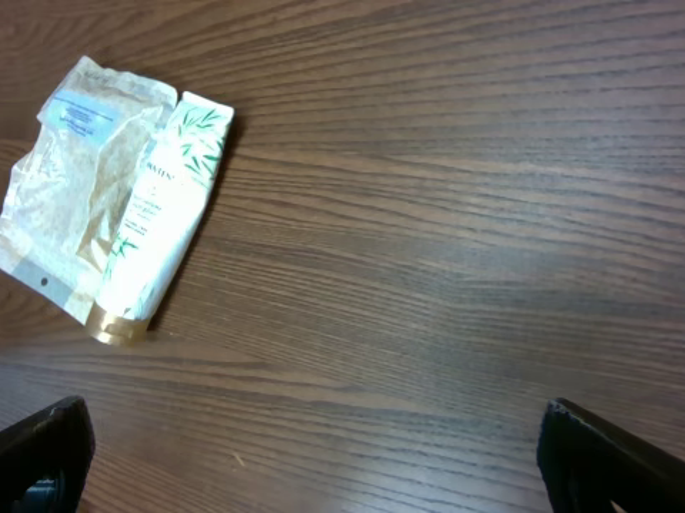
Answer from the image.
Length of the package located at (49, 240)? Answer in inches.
8.7 inches

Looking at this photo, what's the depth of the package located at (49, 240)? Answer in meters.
0.423 meters

